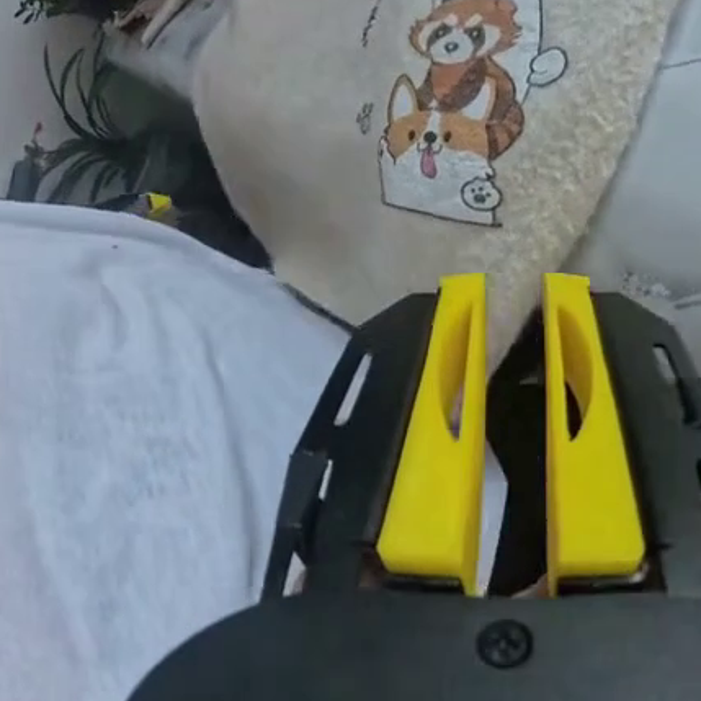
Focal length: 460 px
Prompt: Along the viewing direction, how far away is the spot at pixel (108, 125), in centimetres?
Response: Depth: 181.7 centimetres.

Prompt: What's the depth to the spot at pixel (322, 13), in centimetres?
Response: 43.3 centimetres from the camera.

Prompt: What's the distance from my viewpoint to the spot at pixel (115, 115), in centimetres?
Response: Roughly 176.7 centimetres.

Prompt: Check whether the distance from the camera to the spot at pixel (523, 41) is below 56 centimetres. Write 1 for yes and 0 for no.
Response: 1

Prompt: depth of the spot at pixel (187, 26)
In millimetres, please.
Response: Estimated at 822 millimetres.

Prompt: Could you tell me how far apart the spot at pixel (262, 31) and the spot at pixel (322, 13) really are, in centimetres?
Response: Somewhere around 12.4 centimetres.

